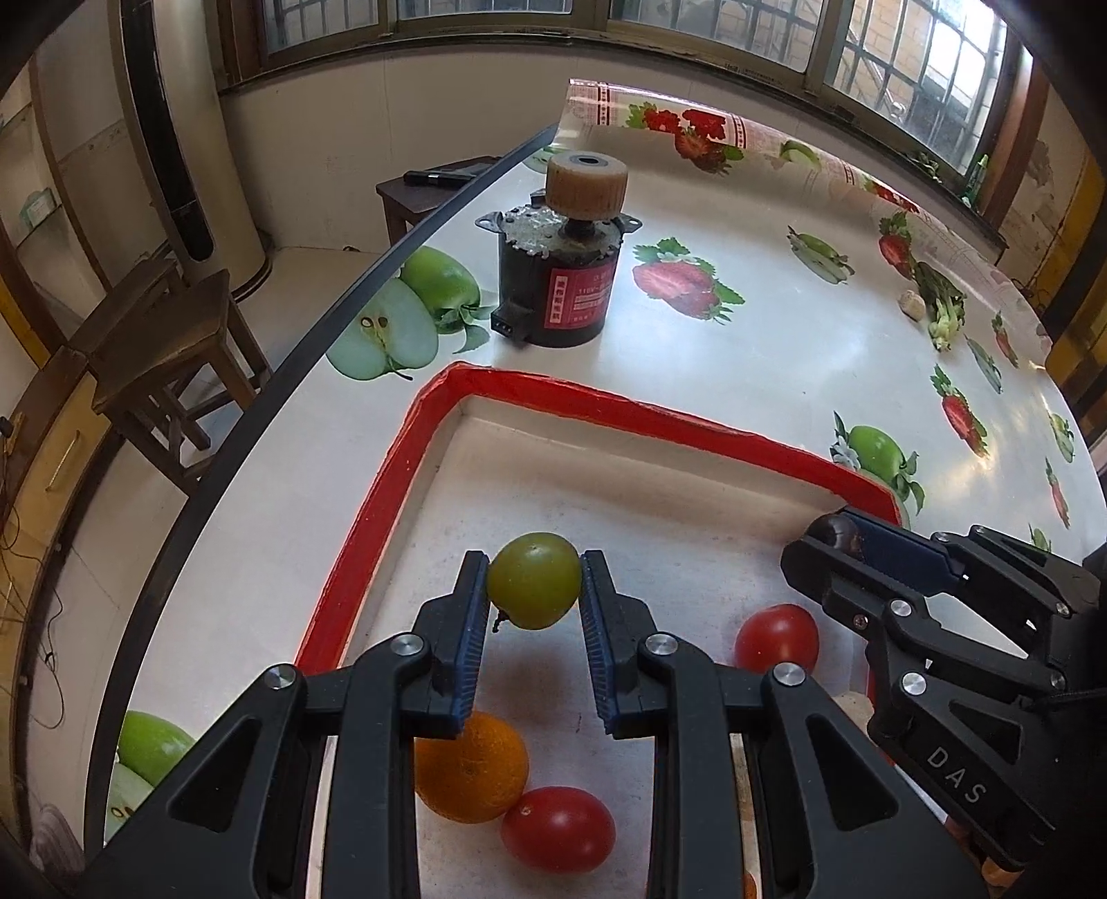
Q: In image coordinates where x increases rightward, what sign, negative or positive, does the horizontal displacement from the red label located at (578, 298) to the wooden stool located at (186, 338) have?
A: negative
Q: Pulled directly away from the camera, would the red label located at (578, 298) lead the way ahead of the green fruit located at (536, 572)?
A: yes
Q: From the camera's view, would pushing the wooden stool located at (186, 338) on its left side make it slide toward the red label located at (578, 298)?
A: yes
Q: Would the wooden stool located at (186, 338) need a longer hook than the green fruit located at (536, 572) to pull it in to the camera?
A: yes
